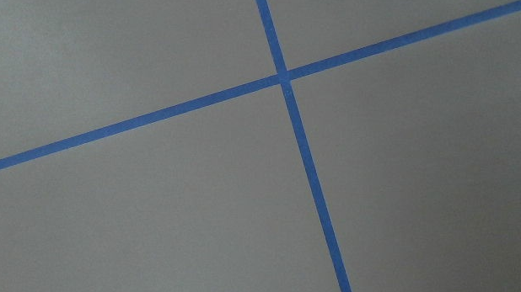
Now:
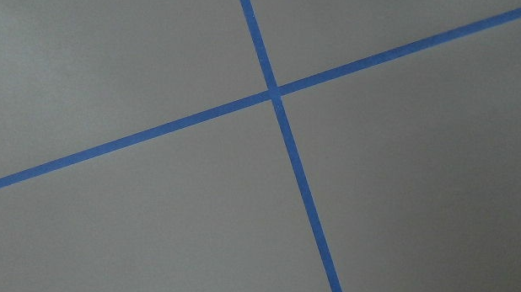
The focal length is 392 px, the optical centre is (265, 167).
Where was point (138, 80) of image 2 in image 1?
[142, 60]
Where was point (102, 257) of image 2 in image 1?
[102, 243]
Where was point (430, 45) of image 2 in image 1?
[446, 30]
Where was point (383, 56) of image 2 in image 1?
[397, 41]
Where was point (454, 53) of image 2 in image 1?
[470, 40]
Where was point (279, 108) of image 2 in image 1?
[288, 93]
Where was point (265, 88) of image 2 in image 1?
[275, 72]
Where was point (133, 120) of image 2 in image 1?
[136, 102]
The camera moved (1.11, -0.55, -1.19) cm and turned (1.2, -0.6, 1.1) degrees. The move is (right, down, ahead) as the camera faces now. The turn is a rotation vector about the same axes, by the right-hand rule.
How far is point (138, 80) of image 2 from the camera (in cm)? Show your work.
In image 1: (142, 60)
Lens distortion: small
Corrected for the turn = (142, 60) rotated by (-1.2, 0.6, -1.1) degrees = (145, 71)
Shift in y = 71 - 80 = -9 px, too small to triangulate
Depth ≈ 40.5 cm
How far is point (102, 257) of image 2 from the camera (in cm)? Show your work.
In image 1: (102, 243)
Lens distortion: small
Corrected for the turn = (102, 243) rotated by (-1.2, 0.6, -1.1) degrees = (108, 254)
Shift in x = 108 - 102 = 6 px, too small to triangulate
Depth ≈ 41.0 cm
